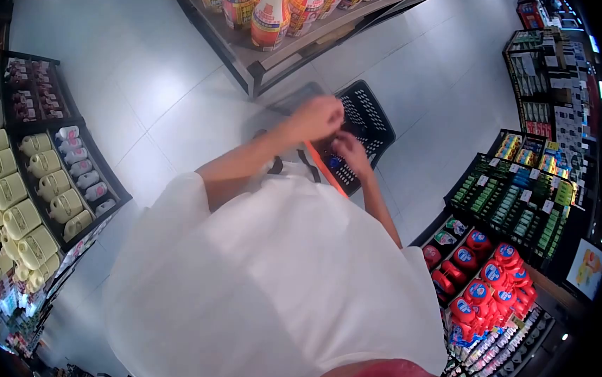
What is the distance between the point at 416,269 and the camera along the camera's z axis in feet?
1.101

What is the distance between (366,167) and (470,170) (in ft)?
7.101

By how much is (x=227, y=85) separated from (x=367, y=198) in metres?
1.157

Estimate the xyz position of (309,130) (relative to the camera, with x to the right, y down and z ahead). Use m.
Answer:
(0.018, -0.113, 0.419)

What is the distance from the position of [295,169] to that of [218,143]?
3.146 ft

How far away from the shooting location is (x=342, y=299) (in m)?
0.205

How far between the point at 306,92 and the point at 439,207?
177.1 cm

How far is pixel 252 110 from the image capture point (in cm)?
131.9

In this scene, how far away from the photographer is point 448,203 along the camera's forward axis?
6.175ft

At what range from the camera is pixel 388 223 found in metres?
0.485

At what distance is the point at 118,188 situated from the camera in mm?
1158

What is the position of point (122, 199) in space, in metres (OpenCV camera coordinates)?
(-1.274, 0.116, 1.178)

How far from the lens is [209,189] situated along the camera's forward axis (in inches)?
15.08

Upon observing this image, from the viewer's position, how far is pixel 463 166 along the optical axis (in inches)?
73.30

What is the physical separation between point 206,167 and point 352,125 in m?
1.171

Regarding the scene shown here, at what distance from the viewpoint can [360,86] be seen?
98.9 cm

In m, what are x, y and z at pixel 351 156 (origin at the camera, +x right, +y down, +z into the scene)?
(0.128, -0.077, 0.531)
